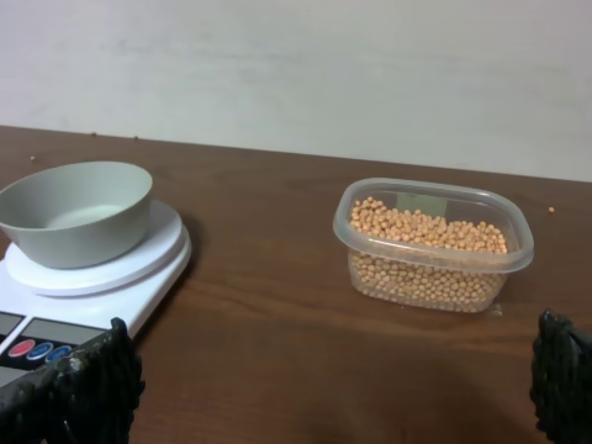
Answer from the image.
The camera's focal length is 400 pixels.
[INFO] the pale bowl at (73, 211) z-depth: 389 mm
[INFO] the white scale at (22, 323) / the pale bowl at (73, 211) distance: 120 mm
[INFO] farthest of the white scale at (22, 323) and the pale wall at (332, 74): the pale wall
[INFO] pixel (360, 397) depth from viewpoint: 263 mm
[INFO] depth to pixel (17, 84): 686 mm
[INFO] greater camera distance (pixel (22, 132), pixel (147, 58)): pixel (22, 132)
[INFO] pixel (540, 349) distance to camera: 83 mm
